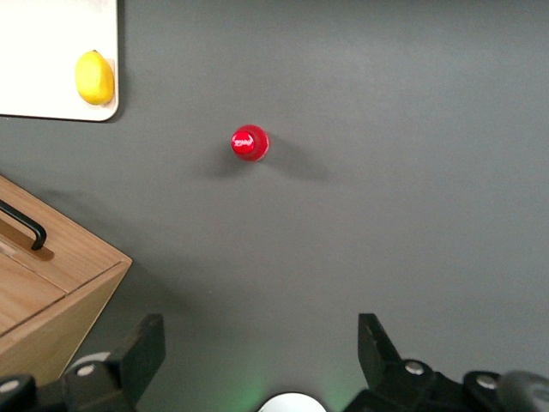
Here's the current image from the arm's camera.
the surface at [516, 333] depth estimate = 0.650 meters.
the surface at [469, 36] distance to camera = 0.546 meters.
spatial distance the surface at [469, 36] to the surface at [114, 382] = 0.670 meters.
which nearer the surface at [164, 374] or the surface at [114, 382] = The surface at [114, 382].
